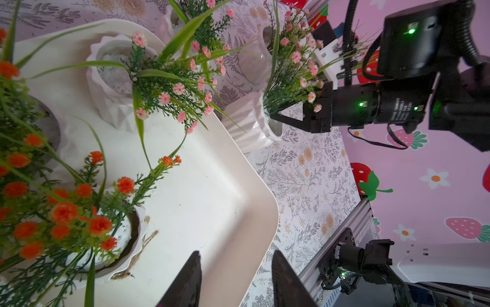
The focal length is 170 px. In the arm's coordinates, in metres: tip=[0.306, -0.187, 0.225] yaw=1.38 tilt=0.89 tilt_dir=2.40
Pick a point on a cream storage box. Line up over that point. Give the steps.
Cream storage box: pixel (212, 198)
Where the gripper would land: (165, 225)
Error right in the image ~ 0.076 m
Error up in the image ~ 0.038 m
Image right, in the arm's axes = (cos(yaw), sin(yaw)) = (cos(1.38), sin(1.38)) = (0.190, 0.982)
Image up, in the arm's axes = (-sin(yaw), cos(yaw)) = (-0.982, 0.190)
Move = error right * image right + error up * image up = 0.076 * (0.190, 0.982) + 0.038 * (-0.982, 0.190) = (-0.023, 0.082) m
New position = tip + move = (0.306, -0.187) + (-0.023, 0.082) = (0.283, -0.105) m
Distance to move = sqrt((-0.023)**2 + 0.082**2) = 0.085 m
Lined up before moving (within 0.02 m)? 0.085 >= 0.02, so no
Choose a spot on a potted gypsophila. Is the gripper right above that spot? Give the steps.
Potted gypsophila: pixel (249, 124)
Where the gripper would land: (165, 225)
Error right in the image ~ 0.098 m
Error up in the image ~ 0.147 m
Image right, in the arm's axes = (cos(yaw), sin(yaw)) = (cos(1.38), sin(1.38)) = (0.190, 0.982)
Image up, in the arm's axes = (-sin(yaw), cos(yaw)) = (-0.982, 0.190)
Move = error right * image right + error up * image up = 0.098 * (0.190, 0.982) + 0.147 * (-0.982, 0.190) = (-0.126, 0.124) m
New position = tip + move = (0.306, -0.187) + (-0.126, 0.124) = (0.180, -0.063) m
Distance to move = sqrt((-0.126)**2 + 0.124**2) = 0.177 m
Lined up (within 0.02 m)? 0.177 >= 0.02, so no
